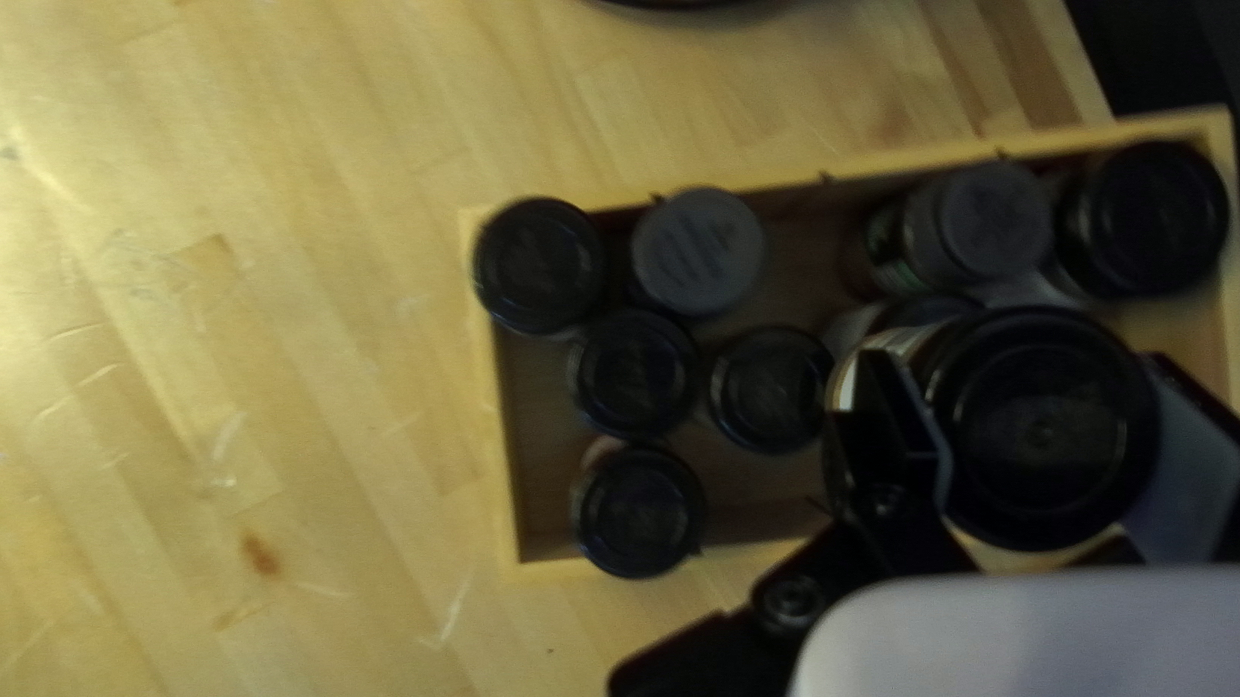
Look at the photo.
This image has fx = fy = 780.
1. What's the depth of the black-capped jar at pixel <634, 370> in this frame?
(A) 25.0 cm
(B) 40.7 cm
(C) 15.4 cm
A
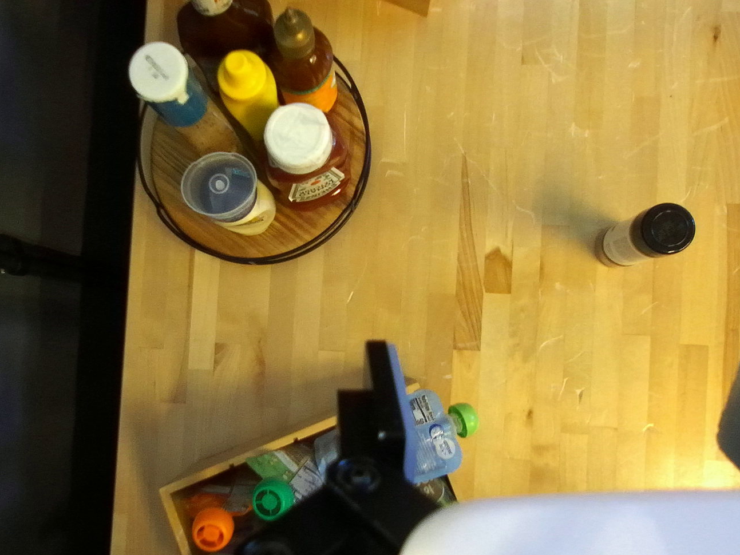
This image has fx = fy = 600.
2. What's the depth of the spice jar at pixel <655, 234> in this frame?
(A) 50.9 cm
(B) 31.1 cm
A
